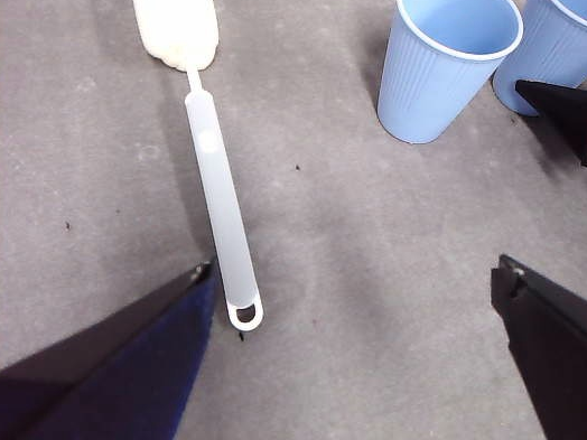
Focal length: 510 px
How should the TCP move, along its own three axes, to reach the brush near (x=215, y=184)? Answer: It's 87 millimeters to the left, 45 millimeters down and 176 millimeters forward.
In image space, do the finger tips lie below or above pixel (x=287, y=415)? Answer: The finger tips appear above pixel (x=287, y=415) in the photo.
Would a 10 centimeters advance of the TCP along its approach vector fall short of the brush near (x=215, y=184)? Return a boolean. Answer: true
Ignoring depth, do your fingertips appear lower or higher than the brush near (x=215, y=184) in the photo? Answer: In the photo, the fingertips appear lower than the brush near (x=215, y=184).
